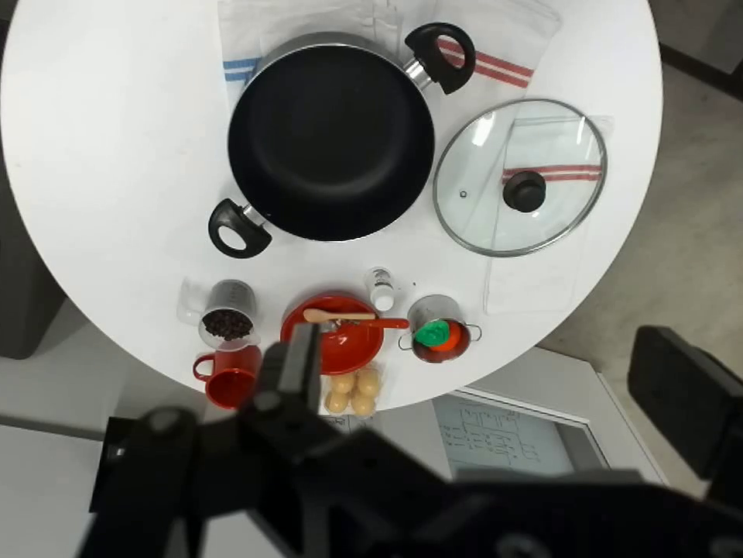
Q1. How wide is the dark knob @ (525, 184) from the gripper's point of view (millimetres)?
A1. 58 millimetres

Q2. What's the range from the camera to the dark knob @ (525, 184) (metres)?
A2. 0.799 metres

